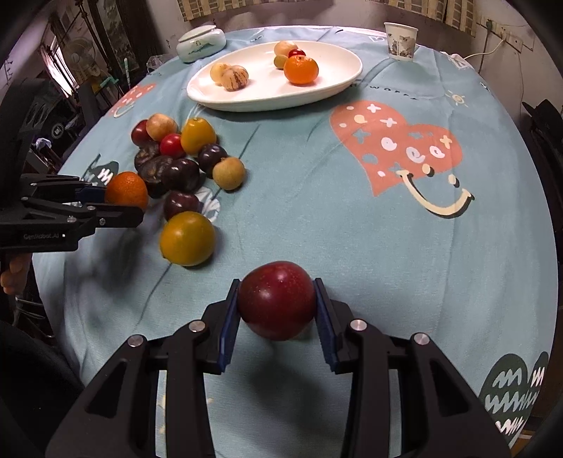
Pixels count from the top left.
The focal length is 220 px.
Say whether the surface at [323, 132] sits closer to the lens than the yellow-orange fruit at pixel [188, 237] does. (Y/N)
N
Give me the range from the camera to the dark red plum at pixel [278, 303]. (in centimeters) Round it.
~9 centimeters
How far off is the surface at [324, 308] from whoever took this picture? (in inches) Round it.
~3 inches
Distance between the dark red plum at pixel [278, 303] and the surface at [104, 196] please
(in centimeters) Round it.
~18 centimeters
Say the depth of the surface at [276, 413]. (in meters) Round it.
~0.10 meters
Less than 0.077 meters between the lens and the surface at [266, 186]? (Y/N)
N
